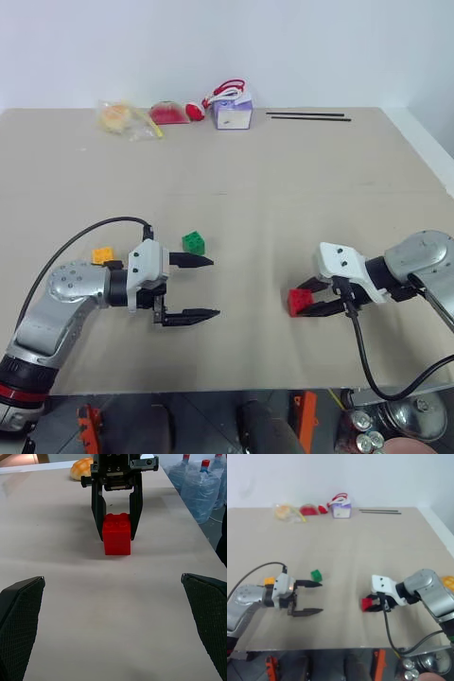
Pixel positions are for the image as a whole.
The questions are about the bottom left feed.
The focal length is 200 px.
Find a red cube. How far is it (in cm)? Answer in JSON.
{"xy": [116, 536], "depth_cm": 22.0}
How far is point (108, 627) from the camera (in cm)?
16.9
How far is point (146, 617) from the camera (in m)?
0.172
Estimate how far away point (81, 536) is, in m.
0.278
